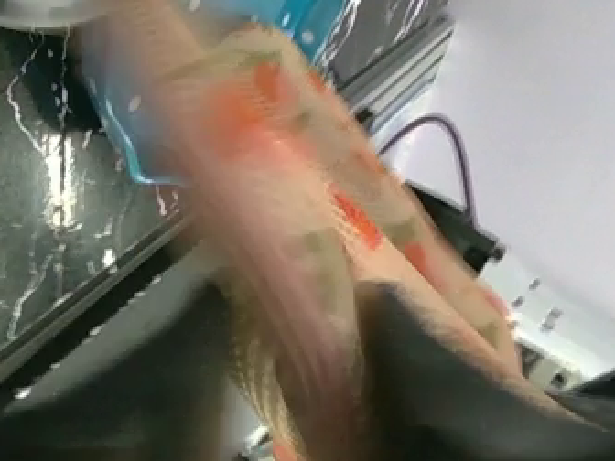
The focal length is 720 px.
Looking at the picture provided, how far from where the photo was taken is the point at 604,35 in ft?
2.290

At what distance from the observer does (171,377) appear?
82mm

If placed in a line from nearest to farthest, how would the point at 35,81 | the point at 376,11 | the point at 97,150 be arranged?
the point at 35,81 → the point at 97,150 → the point at 376,11

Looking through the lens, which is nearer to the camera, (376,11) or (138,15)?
(138,15)

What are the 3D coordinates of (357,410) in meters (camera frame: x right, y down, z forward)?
(0.006, 0.020, 0.080)

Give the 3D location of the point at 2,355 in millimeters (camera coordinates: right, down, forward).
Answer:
(-135, 55, 320)

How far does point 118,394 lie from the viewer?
73 millimetres

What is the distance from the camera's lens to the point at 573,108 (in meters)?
0.758

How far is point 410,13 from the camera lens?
60.9 centimetres

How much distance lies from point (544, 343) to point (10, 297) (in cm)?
37.7

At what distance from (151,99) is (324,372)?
49 mm

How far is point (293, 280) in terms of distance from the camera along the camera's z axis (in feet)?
0.337

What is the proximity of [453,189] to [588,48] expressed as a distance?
24.3cm

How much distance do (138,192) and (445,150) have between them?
0.574m

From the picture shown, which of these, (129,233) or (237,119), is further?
(129,233)

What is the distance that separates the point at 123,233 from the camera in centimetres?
35.8

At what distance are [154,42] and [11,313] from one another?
23.1 centimetres

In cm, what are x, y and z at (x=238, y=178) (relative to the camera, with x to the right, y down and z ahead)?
(-1.0, -0.8, 10.6)

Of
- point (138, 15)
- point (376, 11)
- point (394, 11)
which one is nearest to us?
point (138, 15)

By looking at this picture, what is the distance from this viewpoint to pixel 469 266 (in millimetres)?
517

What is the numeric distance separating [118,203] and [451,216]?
0.858 feet

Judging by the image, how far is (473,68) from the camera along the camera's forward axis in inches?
30.97
